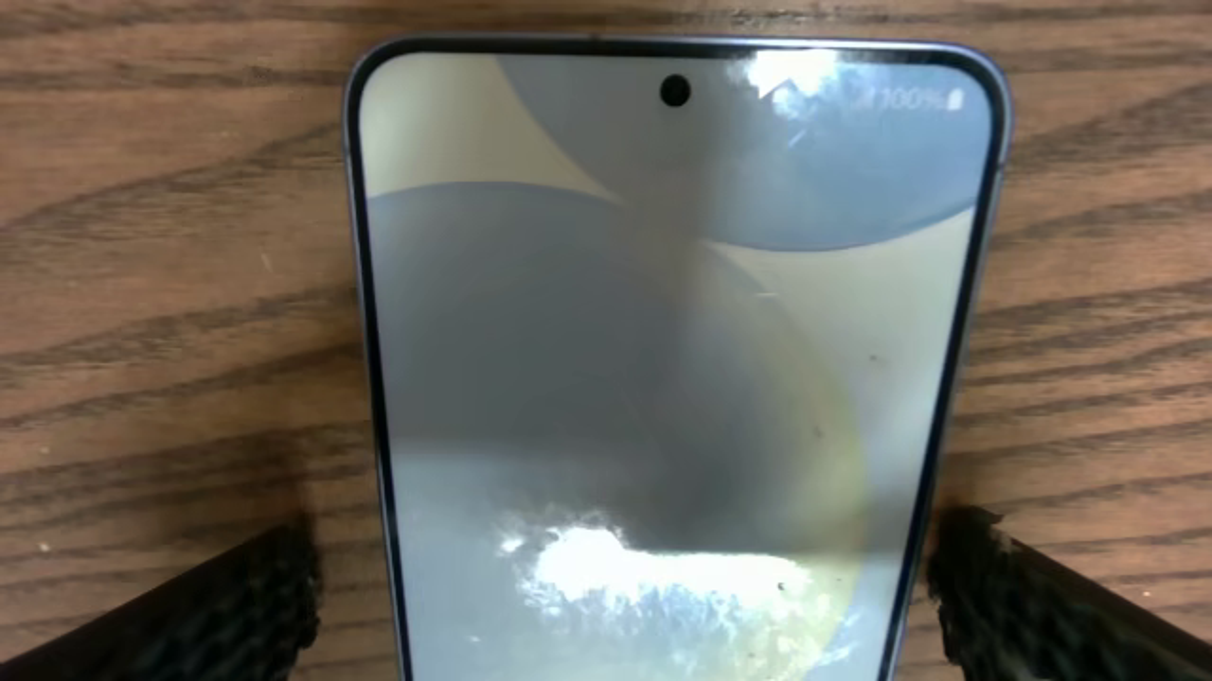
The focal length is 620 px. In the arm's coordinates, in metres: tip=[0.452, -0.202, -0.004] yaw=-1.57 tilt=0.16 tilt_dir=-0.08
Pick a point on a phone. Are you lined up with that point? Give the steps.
Phone: pixel (671, 218)
Spot straight below the gripper: (601, 559)
Error right in the image: about 0.008 m
Error up in the image: about 0.052 m
Image right, in the arm's axes = (cos(yaw), sin(yaw)) = (cos(-1.57), sin(-1.57)) = (0.001, -1.000)
Image up, in the arm's axes = (-sin(yaw), cos(yaw)) = (1.000, 0.001)
Move = error right * image right + error up * image up = 0.008 * (0.001, -1.000) + 0.052 * (1.000, 0.001) = (0.052, -0.008) m
Goal = tip + move = (0.452, -0.202) + (0.052, -0.008) = (0.504, -0.210) m
Length of the move = sqrt(0.052^2 + (-0.008)^2) = 0.053 m
Lined up (within 0.02 m)? 0.053 >= 0.02, so no
